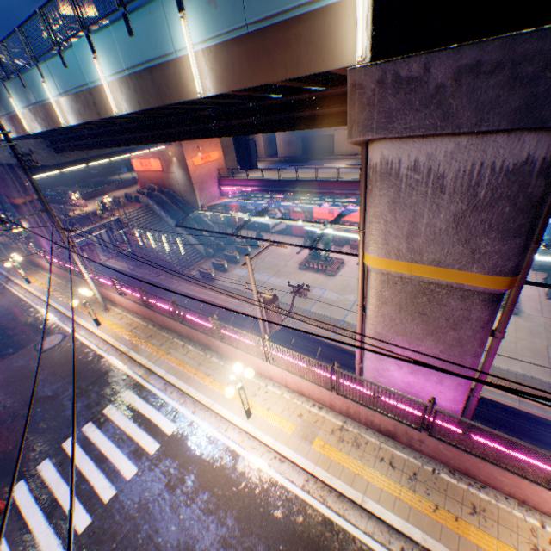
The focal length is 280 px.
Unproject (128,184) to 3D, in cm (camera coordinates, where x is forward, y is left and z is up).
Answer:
(4803, 2559, 1584)

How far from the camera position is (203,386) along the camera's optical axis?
35.0 ft

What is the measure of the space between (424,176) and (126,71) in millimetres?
10702

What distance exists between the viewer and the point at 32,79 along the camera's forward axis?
1350 cm

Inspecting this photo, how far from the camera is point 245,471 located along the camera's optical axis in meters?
8.16

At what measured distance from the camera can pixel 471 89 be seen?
4613mm

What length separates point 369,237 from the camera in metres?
7.12

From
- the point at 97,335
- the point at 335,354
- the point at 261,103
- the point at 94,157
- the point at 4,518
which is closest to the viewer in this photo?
the point at 4,518

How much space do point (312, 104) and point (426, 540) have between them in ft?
43.1

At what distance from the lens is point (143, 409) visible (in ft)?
34.2

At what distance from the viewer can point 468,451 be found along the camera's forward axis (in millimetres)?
6680

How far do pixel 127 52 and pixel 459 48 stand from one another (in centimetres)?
1011

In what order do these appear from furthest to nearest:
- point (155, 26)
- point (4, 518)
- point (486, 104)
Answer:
point (155, 26) > point (486, 104) > point (4, 518)

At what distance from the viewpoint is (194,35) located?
7703mm

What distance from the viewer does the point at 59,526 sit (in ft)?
25.0

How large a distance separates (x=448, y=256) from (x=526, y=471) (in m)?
4.94

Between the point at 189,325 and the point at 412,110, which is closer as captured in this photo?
the point at 412,110

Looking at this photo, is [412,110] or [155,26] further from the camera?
[155,26]

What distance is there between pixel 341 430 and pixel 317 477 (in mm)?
1489

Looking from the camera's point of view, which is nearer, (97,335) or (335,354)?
(97,335)

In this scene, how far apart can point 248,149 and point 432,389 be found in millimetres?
44223

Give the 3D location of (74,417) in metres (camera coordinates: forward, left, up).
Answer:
(4.11, 3.00, -2.12)

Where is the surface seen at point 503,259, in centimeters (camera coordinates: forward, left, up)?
(568, -469, 33)
